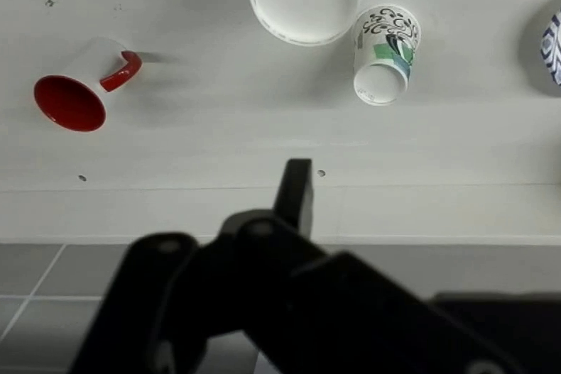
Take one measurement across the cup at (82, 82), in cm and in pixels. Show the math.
Actual size ≈ 12.9 cm
Edges: (56, 122), (111, 40)
Size in the image = √((111 - 56)² + (122 - 40)²) = 99 px
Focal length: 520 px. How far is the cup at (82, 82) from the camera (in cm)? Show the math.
Depth = focal length × actual size / size in the image = 520 × 12.9 / 99 = 67.8 cm
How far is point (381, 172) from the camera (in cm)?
82.1
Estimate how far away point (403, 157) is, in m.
0.80
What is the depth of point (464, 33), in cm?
65.3
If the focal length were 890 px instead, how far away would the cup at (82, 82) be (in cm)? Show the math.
Depth = focal length × actual size / size in the image = 890 × 12.9 / 99 = 116.0 cm
